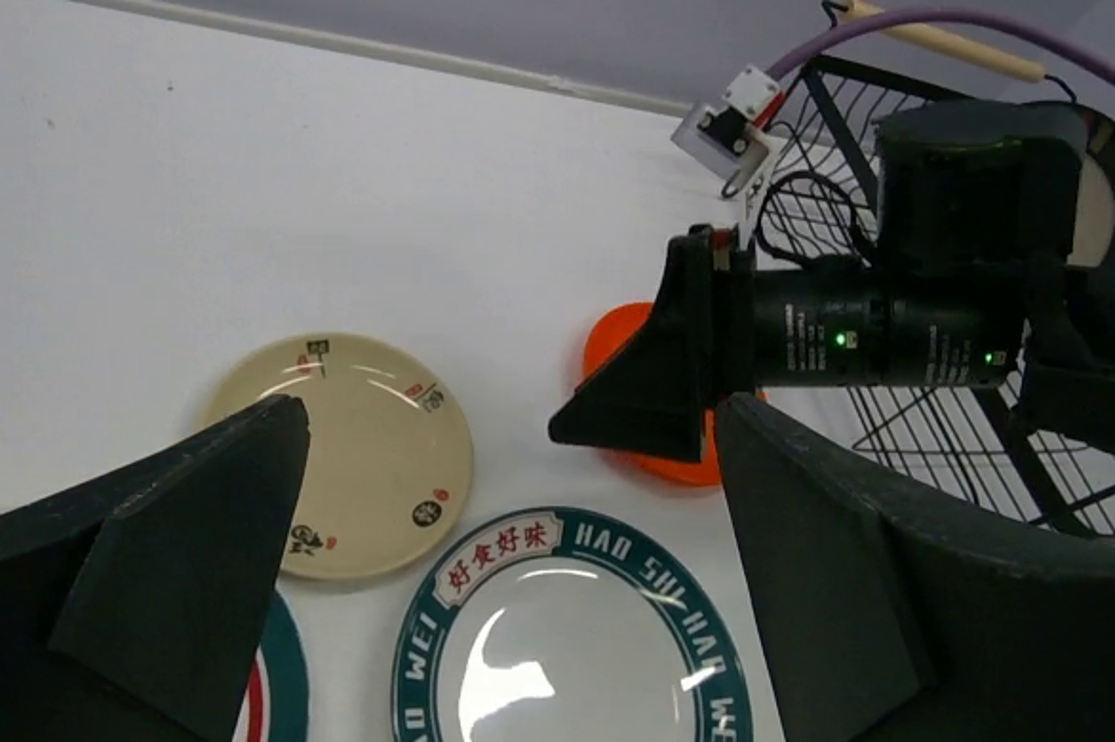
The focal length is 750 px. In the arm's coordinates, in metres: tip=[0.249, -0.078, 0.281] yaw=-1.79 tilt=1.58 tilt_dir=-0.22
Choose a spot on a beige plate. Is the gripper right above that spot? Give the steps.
Beige plate: at (389, 463)
Going straight down, the gripper lands at: (324, 708)
Offset right in the image ≈ 0.014 m
Offset up in the image ≈ 0.130 m
Image right, in the arm's axes = (cos(yaw), sin(yaw)) = (cos(-1.79), sin(-1.79)) = (-0.217, -0.976)
Image up, in the arm's axes = (-sin(yaw), cos(yaw)) = (0.976, -0.217)
Move = offset right · image right + offset up · image up = 0.014 · (-0.217, -0.976) + 0.130 · (0.976, -0.217) = (0.124, -0.042) m
Goal = tip + move = (0.249, -0.078) + (0.124, -0.042) = (0.373, -0.120) m
Distance to move = √(0.124² + (-0.042)²) = 0.131 m
Lined up (within 0.02 m)? 0.131 ≥ 0.02, so no
